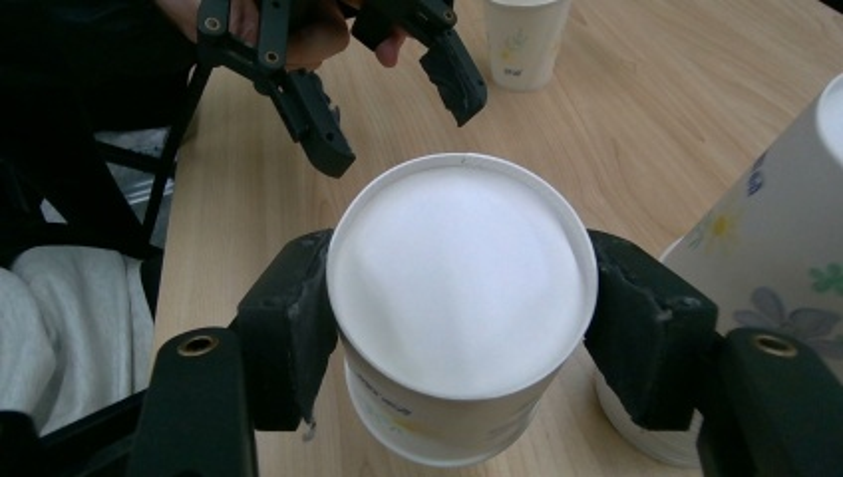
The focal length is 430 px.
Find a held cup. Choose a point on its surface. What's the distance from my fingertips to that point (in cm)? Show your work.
Where the fingertips would meet: at (454, 271), depth ≈ 11.2 cm
Held cup: at (462, 299), depth ≈ 7.5 cm
Forward = object depth − fingertip depth = 7.5 − 11.2 = -3.7 cm
Right of the fingertips ≈ -0.2 cm
Down from the fingertips ≈ 0.2 cm
Total distance = √(forward² + right² + down²) = √((-3.7)² + (-0.2)² + 0.2²) = 3.7 cm
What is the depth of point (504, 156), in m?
0.333
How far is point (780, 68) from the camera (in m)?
0.346
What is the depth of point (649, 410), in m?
0.071
